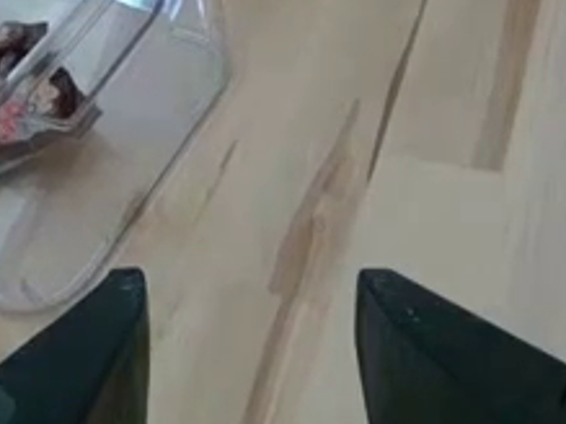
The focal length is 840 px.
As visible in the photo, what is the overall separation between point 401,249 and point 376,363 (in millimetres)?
194

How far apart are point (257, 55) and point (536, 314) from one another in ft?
0.50

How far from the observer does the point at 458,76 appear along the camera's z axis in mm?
328

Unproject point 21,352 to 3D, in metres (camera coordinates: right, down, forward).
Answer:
(-0.025, 0.014, 0.079)

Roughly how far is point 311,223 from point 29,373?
0.23 meters

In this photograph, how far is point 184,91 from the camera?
34.7 cm

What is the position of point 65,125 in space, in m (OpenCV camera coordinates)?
(-0.087, -0.035, 0.327)

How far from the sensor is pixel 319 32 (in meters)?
0.35

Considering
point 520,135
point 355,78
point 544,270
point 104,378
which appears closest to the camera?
point 104,378

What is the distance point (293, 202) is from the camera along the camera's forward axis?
0.31 m

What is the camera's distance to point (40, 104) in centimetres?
32.1

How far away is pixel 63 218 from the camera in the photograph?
323 millimetres

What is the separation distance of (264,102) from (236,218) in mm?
55

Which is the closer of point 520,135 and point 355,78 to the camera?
point 520,135

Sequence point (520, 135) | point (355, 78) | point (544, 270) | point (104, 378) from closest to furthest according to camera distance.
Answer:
point (104, 378) < point (544, 270) < point (520, 135) < point (355, 78)

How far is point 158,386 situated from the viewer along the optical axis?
0.920 ft

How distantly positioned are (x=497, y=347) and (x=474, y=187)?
0.728ft

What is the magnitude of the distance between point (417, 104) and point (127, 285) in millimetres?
241

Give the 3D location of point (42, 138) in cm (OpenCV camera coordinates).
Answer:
(-9.8, -3.0, 33.2)

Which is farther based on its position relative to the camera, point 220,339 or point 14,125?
point 14,125

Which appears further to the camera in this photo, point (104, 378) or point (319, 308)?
point (319, 308)

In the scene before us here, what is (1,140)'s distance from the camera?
32.3cm

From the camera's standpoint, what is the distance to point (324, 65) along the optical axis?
1.124ft
